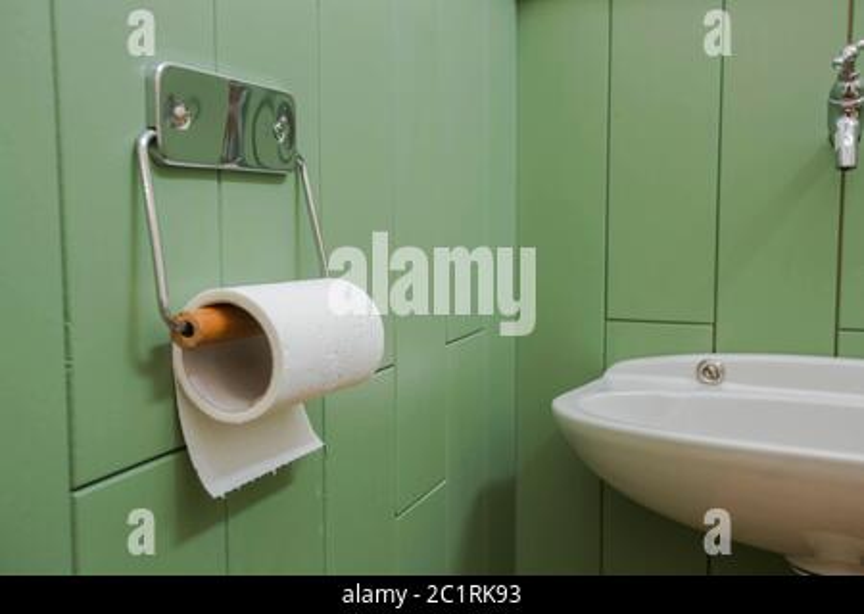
Between the surface at [221, 77] and the surface at [365, 444], the one that comes first in depth is the surface at [221, 77].
distance from the white toilet paper at [271, 375] to the chrome toilet paper holder at [216, 144] is roughly 0.146 m
The z-distance from the camera to the white toilet paper is 0.707 m.
In camera coordinates, the chrome toilet paper holder has a depth of 0.738 m.
The surface at [72, 22] has a depth from the camera of 0.646 m.
The distance from the camera to the surface at [250, 68] is 0.773 m.
The distance of the surface at [250, 68] from the surface at [72, 22] is about 0.148 m.
